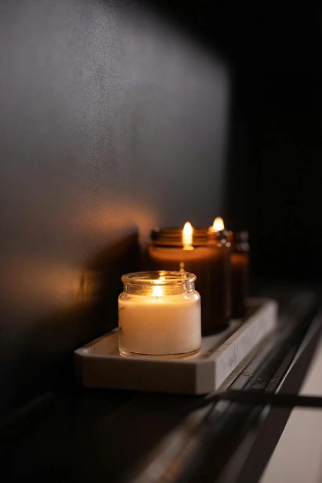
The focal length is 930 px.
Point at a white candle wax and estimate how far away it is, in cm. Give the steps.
Pixel: (160, 324)
Endpoints: (119, 325), (200, 323)
Apparent span = √((200 - 119)² + (325 - 323)²) = 81 px
Physical span ≈ 6.8 cm
Depth = focal length × physical span / apparent span = 930 × 6.8 / 81 = 78.1 cm
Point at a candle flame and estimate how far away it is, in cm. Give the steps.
Pixel: (187, 236)
Endpoints: (187, 221), (187, 249)
Apparent span = 249 - 221 = 28 px
Physical span ≈ 2.6 cm
Depth = focal length × physical span / apparent span = 930 × 2.6 / 28 = 86.4 cm
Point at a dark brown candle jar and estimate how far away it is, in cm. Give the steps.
Pixel: (199, 263)
Endpoints: (171, 229), (229, 321)
Apparent span = √((229 - 171)² + (321 - 229)²) = 109 px
Physical span ≈ 10.4 cm
Depth = focal length × physical span / apparent span = 930 × 10.4 / 109 = 88.7 cm
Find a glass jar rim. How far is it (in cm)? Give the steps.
Pixel: (158, 277)
Endpoints: (121, 278), (196, 277)
Apparent span = √((196 - 121)² + (278 - 277)²) = 75 px
Physical span ≈ 6.6 cm
Depth = focal length × physical span / apparent span = 930 × 6.6 / 75 = 81.8 cm
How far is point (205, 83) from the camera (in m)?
1.149
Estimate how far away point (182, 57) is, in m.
1.049
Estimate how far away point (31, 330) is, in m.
0.733
